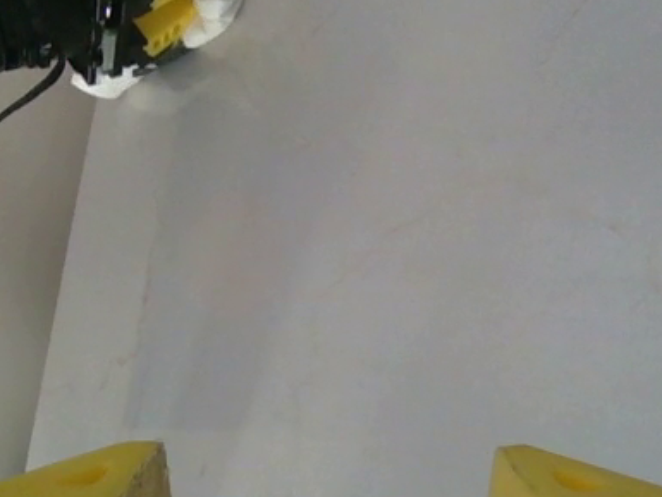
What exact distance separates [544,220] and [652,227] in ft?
0.139

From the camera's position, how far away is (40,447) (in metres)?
0.637

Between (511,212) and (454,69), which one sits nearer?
(511,212)

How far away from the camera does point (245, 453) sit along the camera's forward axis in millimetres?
386

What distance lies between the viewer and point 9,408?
69.6 centimetres

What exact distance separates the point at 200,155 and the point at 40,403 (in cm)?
33.4

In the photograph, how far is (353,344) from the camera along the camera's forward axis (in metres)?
0.333

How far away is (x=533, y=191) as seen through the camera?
27.0 cm

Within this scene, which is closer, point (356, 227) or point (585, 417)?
point (585, 417)

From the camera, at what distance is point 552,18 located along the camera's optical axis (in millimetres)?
277

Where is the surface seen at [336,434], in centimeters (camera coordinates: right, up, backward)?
(0.2, -9.0, -33.1)

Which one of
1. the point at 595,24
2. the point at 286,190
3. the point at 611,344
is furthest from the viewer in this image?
the point at 286,190

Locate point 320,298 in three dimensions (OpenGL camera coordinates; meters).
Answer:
(-0.005, -0.026, -0.358)

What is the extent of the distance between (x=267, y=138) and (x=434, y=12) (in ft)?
0.458

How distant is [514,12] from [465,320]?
13.5 cm

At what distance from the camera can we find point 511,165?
280 mm

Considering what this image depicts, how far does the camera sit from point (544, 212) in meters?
0.265

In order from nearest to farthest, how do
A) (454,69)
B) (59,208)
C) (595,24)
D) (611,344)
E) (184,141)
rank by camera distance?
(611,344), (595,24), (454,69), (184,141), (59,208)

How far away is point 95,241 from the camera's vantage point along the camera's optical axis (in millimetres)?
623

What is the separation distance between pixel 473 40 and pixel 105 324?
39.9 centimetres

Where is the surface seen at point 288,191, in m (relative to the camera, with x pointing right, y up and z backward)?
(-0.025, 0.033, -0.398)

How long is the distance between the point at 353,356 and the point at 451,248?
7.6 cm

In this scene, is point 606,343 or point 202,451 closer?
point 606,343
